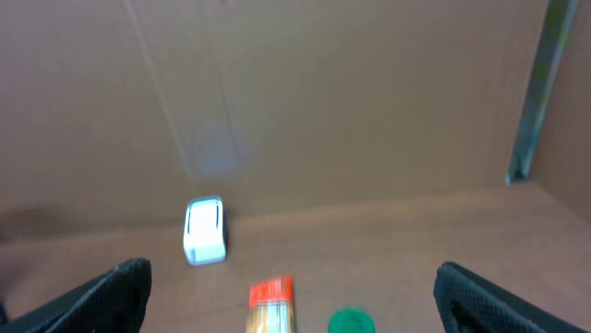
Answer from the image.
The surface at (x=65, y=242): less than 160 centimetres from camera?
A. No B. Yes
B
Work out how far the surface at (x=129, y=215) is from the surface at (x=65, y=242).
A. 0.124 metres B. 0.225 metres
B
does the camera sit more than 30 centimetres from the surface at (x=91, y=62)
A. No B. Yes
B
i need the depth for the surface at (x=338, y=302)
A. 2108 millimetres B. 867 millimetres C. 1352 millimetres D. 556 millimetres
D
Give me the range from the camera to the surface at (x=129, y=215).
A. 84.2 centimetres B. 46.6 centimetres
A
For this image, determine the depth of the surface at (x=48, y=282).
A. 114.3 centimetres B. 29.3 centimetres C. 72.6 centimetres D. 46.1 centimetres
C
